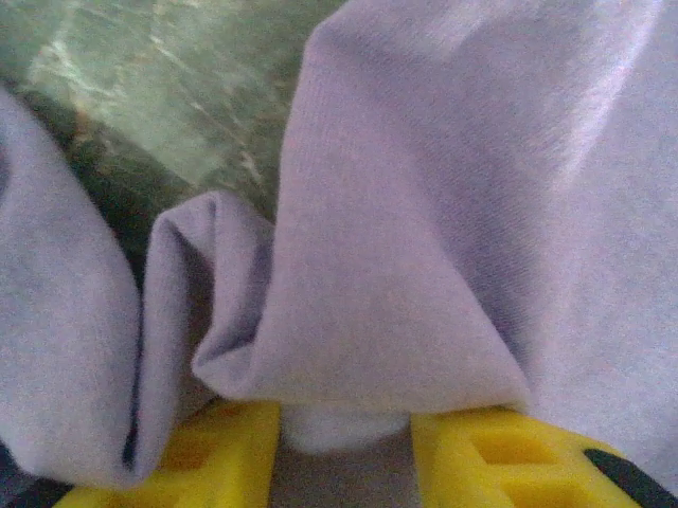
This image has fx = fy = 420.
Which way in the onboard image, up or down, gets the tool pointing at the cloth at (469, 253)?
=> up
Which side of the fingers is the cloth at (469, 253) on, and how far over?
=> right 24 millimetres
